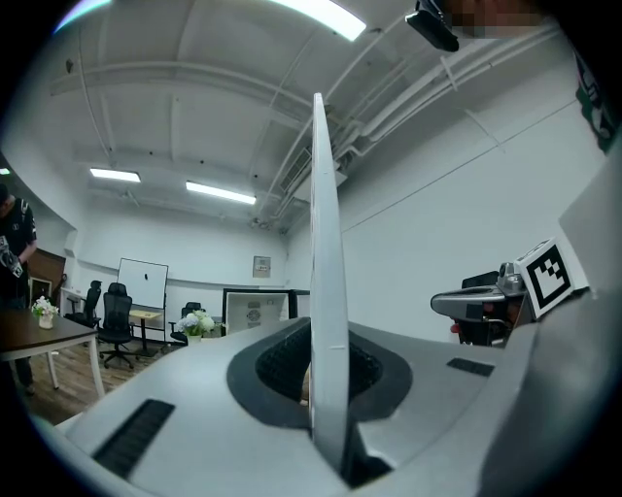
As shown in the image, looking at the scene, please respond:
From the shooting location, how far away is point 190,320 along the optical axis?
514 millimetres

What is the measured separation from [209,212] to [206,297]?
76.21 inches

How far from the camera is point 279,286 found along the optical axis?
12.080 feet

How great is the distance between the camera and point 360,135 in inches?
56.87

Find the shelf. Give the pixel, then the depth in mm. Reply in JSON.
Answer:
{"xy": [326, 261], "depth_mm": 82}

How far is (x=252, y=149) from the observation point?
82.42 inches

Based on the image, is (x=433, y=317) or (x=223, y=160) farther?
(x=223, y=160)

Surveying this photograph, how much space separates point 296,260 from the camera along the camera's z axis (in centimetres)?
356.2

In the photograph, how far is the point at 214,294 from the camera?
9.193ft

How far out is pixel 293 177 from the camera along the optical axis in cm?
215.3

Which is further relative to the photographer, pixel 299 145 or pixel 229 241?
pixel 229 241

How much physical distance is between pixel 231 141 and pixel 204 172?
0.858 m

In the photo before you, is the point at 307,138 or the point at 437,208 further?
the point at 307,138

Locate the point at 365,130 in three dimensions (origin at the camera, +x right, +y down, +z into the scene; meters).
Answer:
(0.601, -1.329, 1.347)

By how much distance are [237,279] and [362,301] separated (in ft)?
8.942

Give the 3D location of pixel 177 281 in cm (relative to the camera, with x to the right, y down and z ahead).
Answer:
(-286.4, 70.7, 242.6)

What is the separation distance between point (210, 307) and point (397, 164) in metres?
4.295

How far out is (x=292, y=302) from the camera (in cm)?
90.1
